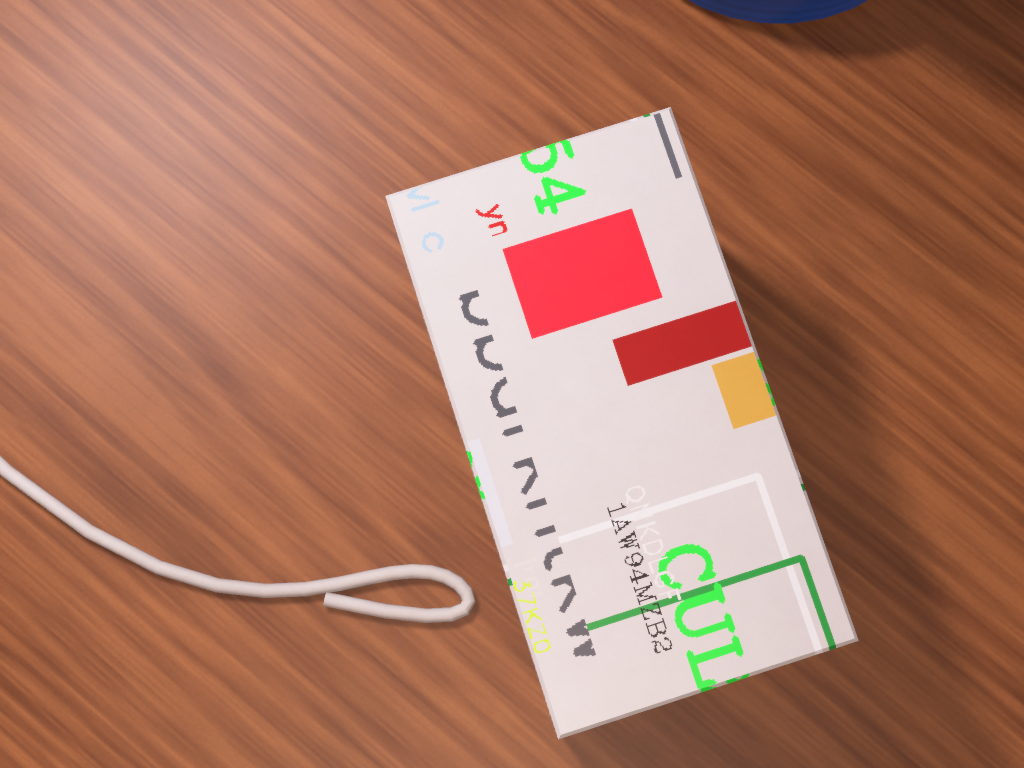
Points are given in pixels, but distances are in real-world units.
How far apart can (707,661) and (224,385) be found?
15.9cm

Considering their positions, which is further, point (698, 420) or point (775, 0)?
point (775, 0)

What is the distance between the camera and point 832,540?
0.420m

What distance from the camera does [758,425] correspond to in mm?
348

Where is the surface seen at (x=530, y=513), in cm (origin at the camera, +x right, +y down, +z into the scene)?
(0.4, 2.8, 34.6)

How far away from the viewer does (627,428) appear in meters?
0.348

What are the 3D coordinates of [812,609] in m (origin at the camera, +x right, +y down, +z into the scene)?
(0.065, 0.048, 0.342)

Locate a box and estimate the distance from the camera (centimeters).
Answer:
(618, 423), 34.9 centimeters

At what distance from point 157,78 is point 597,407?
174mm

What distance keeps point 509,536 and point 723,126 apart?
0.152m

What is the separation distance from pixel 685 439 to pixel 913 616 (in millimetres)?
107

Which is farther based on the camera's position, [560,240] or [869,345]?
[869,345]

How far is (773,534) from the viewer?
0.345 meters

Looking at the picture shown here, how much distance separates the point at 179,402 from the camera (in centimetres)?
42.7

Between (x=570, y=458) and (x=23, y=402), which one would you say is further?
(x=23, y=402)

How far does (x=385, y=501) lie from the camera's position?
0.422 meters

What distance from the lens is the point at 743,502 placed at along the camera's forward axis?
1.134 ft

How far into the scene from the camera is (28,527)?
422mm
